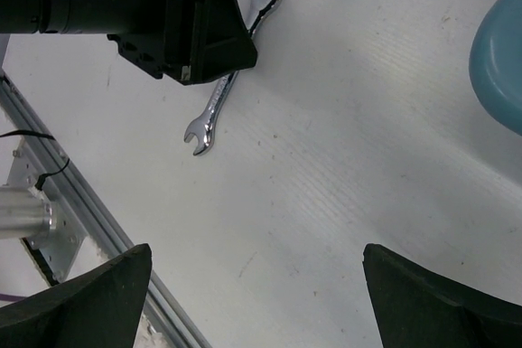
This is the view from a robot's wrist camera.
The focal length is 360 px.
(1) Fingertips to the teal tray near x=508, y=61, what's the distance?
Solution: 115 mm
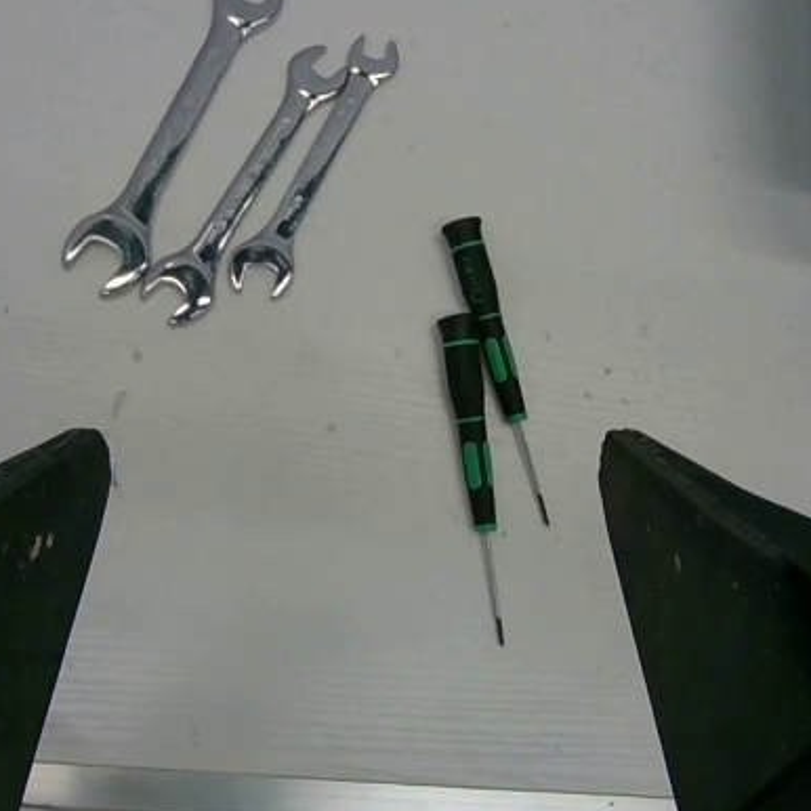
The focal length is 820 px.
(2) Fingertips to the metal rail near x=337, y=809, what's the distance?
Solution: 252 mm
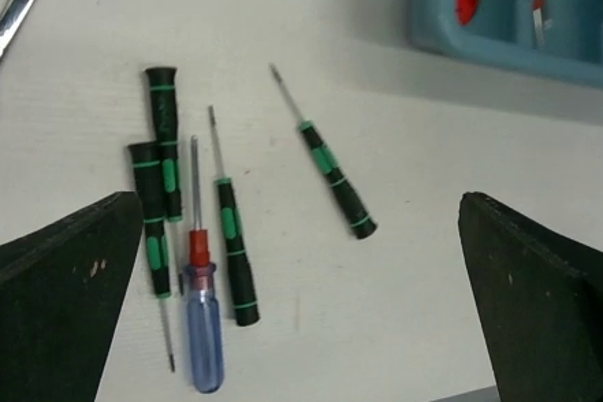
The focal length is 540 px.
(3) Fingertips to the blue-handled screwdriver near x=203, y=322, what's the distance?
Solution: 220 mm
